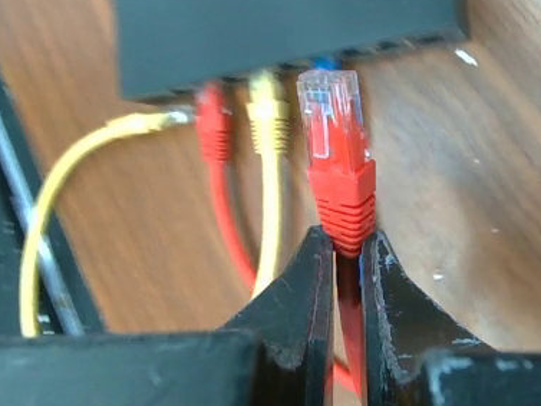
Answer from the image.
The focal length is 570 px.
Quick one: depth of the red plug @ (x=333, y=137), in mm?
roughly 120 mm
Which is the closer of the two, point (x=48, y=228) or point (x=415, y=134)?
point (x=415, y=134)
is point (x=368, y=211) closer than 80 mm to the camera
no
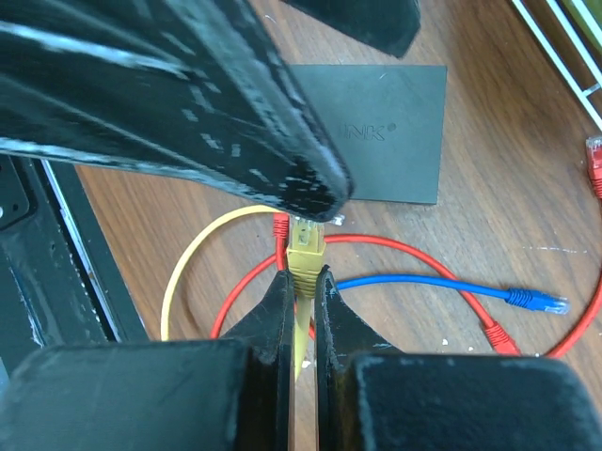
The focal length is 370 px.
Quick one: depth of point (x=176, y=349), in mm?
roughly 34 mm
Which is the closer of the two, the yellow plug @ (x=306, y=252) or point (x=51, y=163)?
the yellow plug @ (x=306, y=252)
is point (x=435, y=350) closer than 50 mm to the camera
yes
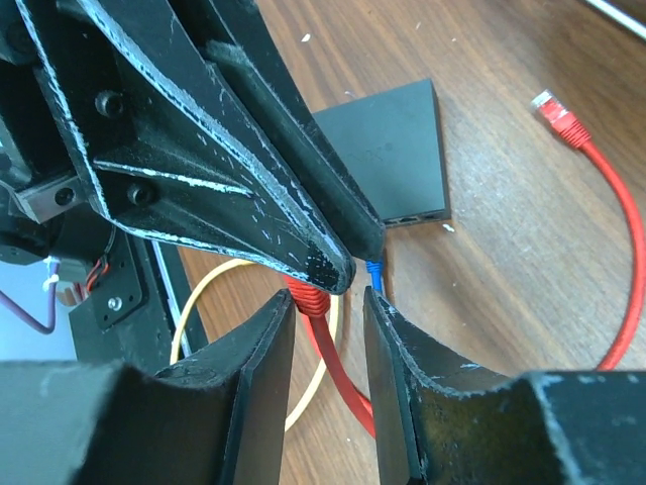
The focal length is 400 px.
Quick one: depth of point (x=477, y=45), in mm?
roughly 297 mm
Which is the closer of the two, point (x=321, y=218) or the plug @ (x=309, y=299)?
point (x=321, y=218)
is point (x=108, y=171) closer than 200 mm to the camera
yes
